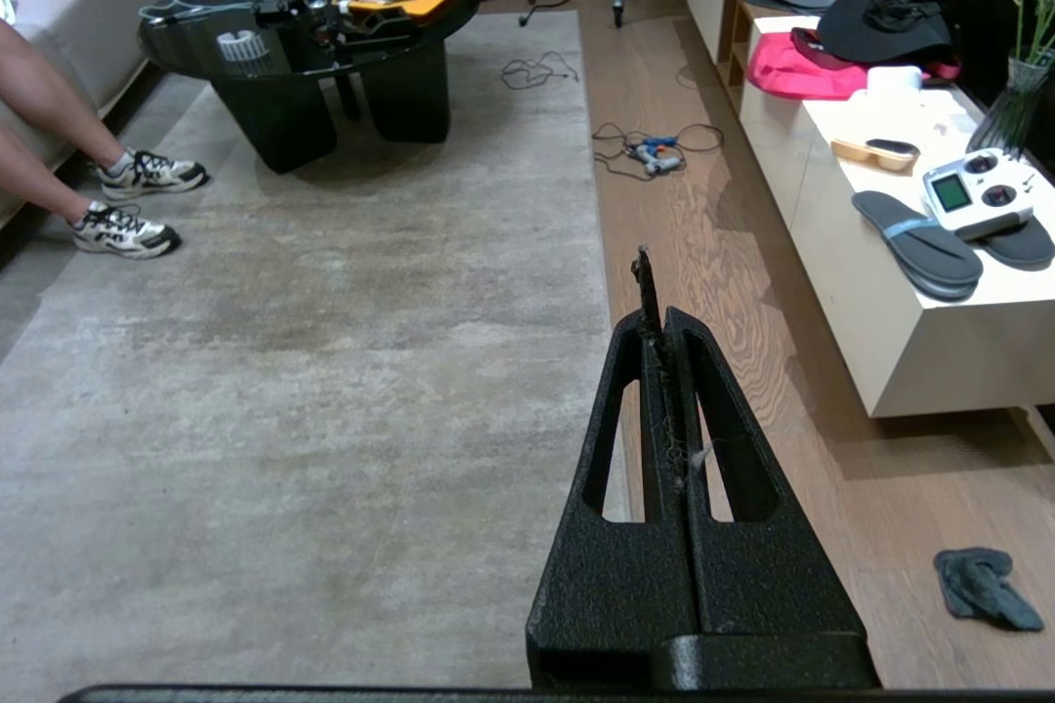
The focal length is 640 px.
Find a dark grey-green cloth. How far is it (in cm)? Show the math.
Pixel: (987, 586)
Edge pixels: (983, 620), (998, 550)
Size in pixels = sqrt((998 - 983)**2 + (620 - 550)**2) = 72 px
Physical size ~ 12.1 cm
Depth = focal length * physical size / size in pixels = 640 * 12.1 / 72 = 107.6 cm
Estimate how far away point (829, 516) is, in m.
1.186
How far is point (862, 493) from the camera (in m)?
1.218
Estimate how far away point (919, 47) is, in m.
1.408
